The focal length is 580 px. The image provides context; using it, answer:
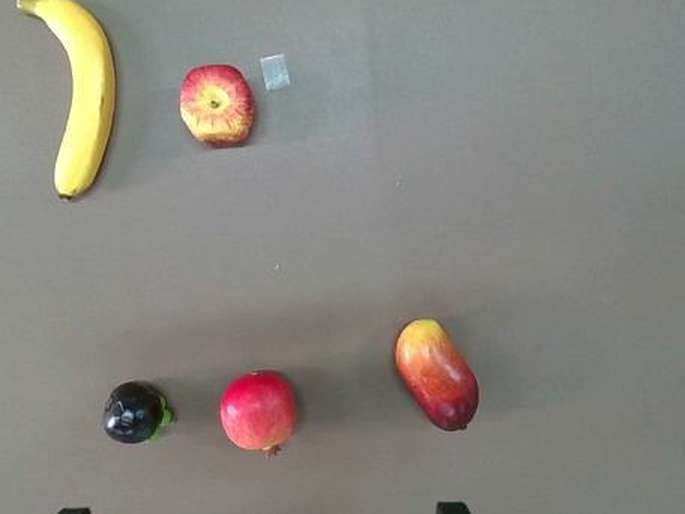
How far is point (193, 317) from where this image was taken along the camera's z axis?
605mm

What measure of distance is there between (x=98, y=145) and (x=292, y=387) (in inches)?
12.40

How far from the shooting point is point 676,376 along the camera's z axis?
0.636m

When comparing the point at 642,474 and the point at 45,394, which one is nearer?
the point at 45,394

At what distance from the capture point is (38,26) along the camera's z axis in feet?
1.837

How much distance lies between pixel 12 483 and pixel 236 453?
262 millimetres

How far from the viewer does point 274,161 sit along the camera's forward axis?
587 millimetres

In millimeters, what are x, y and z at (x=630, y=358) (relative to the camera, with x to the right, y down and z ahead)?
(305, 109, 630)

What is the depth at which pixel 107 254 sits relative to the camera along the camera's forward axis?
23.34 inches

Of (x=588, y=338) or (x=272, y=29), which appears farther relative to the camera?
(x=588, y=338)

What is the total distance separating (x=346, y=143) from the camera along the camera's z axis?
588 millimetres

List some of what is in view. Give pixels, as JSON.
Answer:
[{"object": "small clear scrap", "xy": [278, 71]}]

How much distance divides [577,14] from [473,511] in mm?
527

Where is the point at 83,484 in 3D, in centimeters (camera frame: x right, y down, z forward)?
(-29.5, 25.9, 62.6)

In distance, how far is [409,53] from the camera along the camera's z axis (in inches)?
22.79

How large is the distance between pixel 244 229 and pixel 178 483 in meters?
0.298

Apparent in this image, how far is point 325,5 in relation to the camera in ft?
1.868
